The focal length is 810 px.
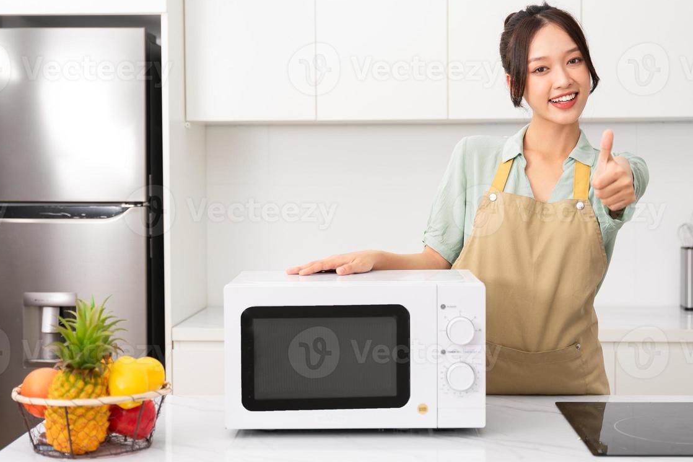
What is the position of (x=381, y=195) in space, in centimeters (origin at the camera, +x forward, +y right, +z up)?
(278, 12, 12)

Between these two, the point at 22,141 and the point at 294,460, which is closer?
the point at 294,460

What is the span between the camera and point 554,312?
4.78 ft

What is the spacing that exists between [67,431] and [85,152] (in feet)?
4.53

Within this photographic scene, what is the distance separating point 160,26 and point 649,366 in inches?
71.2

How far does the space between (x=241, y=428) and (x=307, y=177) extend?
1.72 metres

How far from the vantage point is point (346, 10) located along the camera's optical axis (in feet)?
7.96

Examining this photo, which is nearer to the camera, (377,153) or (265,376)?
(265,376)

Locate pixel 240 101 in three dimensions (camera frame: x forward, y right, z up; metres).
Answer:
(2.45, -0.32, 0.39)

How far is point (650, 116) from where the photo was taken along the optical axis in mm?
2418

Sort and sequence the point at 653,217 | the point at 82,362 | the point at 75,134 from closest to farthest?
the point at 82,362 < the point at 75,134 < the point at 653,217

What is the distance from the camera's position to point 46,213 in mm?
2276

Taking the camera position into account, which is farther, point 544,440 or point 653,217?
point 653,217

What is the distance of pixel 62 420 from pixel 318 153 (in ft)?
6.06

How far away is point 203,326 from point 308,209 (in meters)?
0.64

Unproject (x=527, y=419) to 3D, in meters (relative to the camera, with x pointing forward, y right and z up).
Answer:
(1.20, 0.27, -0.28)

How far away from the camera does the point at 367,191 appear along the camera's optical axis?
9.12ft

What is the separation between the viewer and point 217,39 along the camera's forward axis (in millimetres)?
2434

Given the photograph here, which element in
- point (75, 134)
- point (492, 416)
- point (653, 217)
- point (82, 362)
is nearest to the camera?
point (82, 362)

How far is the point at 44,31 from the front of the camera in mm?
2247

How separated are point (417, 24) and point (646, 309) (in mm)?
1195

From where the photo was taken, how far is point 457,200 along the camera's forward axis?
5.20 feet

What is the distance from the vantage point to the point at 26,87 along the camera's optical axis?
226 centimetres
